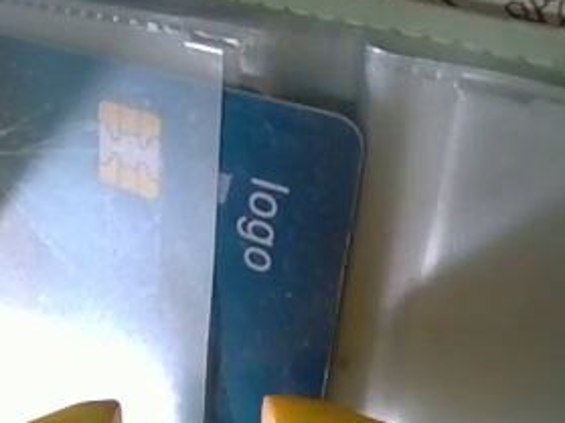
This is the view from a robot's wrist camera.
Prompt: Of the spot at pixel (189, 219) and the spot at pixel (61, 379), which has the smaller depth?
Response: the spot at pixel (189, 219)

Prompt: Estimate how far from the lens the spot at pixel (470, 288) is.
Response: approximately 3.2 inches

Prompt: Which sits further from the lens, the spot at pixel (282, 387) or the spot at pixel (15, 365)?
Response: the spot at pixel (15, 365)

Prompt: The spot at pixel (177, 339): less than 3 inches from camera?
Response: no

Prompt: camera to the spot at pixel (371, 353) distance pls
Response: approximately 3.5 inches

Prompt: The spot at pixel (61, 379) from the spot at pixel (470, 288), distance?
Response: approximately 2.4 inches

